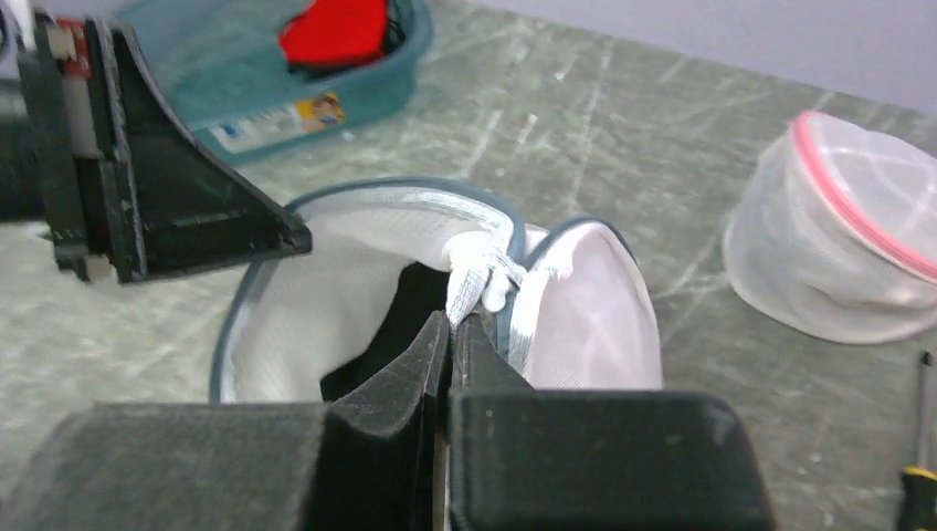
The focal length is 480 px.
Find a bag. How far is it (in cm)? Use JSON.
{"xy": [831, 232], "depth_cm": 30.4}
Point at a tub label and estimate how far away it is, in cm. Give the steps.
Location: (301, 118)
Edges: (219, 142), (340, 107)
Apparent span = sqrt((340 - 219)**2 + (142 - 107)**2) = 126 px
True span ~ 12.6 cm
Distance from the camera = focal length * true span / apparent span = 480 * 12.6 / 126 = 48.0 cm
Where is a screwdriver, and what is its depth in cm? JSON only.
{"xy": [912, 506], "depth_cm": 30.9}
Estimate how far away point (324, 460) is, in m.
0.034
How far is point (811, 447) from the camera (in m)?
0.342
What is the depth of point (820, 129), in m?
0.332
